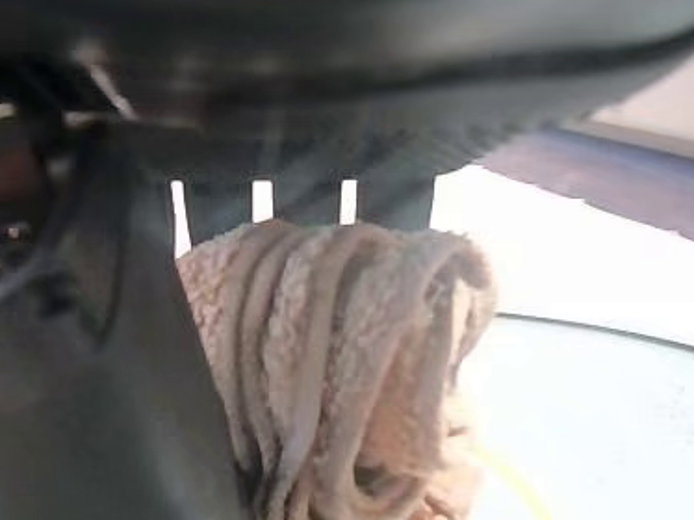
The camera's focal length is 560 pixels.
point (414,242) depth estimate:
3.0 inches
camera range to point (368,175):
3.0 inches
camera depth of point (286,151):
2.6 inches
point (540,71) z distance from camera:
2.3 inches
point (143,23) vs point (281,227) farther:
point (281,227)
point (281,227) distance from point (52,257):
1.4 inches
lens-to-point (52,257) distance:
1.9 inches
